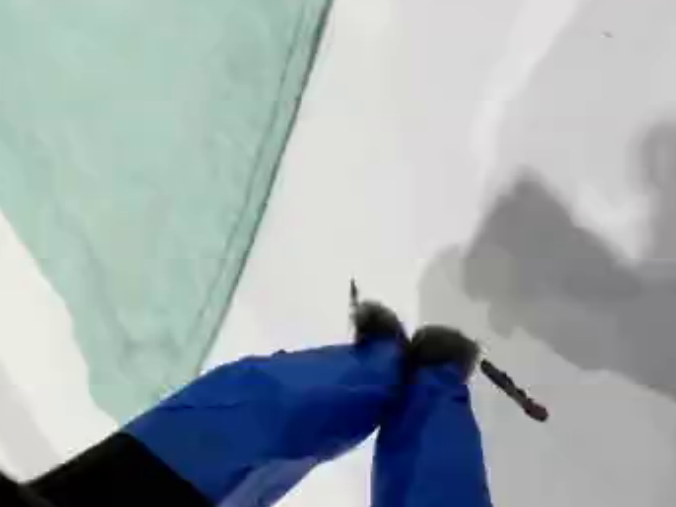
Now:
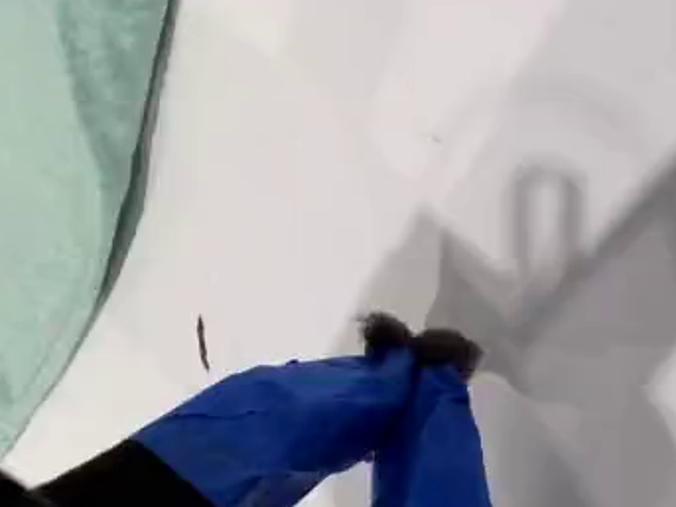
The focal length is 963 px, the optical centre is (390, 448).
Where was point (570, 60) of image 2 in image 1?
out of view
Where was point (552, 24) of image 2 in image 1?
out of view
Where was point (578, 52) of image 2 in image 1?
out of view
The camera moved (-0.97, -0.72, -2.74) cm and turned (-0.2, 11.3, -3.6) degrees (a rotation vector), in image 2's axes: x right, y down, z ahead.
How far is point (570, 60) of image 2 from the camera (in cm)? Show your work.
Match in image 1: out of view, so can't triangulate
Depth: about 15.9 cm
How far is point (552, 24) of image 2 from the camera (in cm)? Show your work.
Match in image 1: out of view, so can't triangulate
Depth: about 15.9 cm
